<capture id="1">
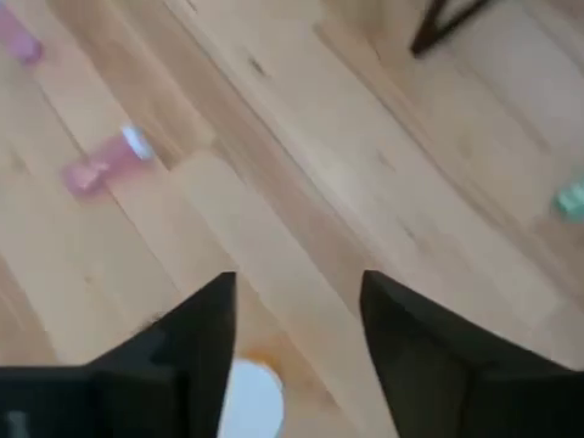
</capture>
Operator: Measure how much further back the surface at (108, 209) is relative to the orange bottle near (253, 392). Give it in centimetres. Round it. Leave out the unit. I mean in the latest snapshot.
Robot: 8
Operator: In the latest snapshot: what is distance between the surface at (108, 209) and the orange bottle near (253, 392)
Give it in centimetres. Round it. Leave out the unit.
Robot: 17
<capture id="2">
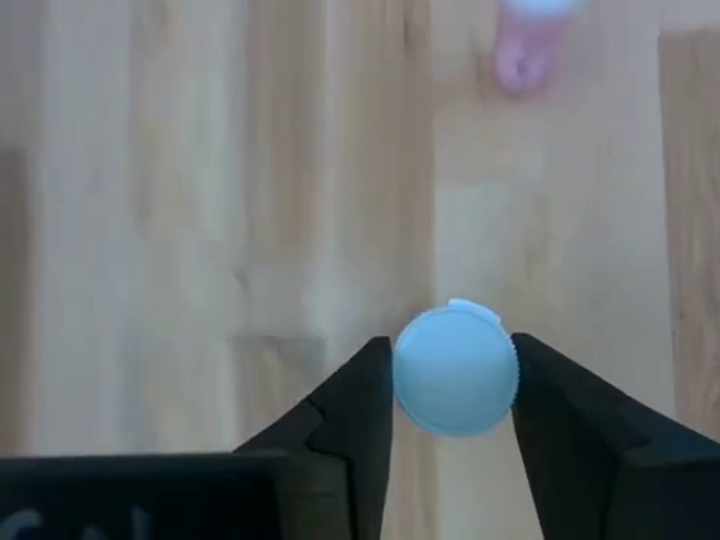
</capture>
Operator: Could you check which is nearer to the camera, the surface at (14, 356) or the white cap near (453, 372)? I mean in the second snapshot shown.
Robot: white cap near (453, 372)
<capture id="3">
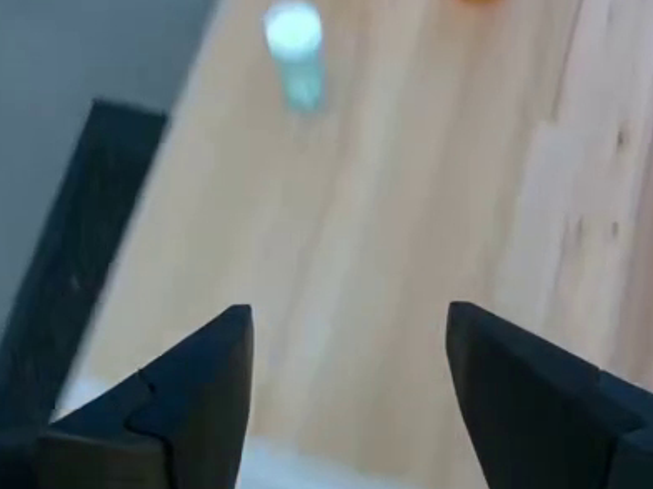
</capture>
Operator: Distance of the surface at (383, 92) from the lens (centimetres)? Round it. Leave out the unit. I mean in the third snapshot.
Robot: 30
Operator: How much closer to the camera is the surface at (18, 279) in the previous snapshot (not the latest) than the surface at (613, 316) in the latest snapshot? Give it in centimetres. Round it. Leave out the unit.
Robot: 19
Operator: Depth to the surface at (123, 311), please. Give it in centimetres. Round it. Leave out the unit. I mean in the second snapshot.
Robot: 21
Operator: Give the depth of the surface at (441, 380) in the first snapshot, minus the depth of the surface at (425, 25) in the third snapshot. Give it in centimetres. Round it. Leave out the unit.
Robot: -24
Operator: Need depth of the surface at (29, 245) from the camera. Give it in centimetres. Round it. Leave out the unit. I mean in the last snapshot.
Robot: 126
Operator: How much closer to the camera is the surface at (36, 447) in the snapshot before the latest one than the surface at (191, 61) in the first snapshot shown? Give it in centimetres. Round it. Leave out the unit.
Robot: 9
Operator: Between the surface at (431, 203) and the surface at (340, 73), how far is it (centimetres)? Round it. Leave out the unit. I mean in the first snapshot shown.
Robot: 12
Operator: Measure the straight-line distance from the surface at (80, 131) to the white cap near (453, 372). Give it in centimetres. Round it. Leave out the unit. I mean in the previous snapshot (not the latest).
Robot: 21
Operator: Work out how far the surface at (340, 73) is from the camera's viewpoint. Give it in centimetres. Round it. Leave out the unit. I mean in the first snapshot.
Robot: 30
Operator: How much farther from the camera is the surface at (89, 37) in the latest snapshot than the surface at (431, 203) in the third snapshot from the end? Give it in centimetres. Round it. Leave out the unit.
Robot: 108
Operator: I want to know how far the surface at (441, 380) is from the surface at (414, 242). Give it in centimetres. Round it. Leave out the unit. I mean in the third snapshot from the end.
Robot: 22
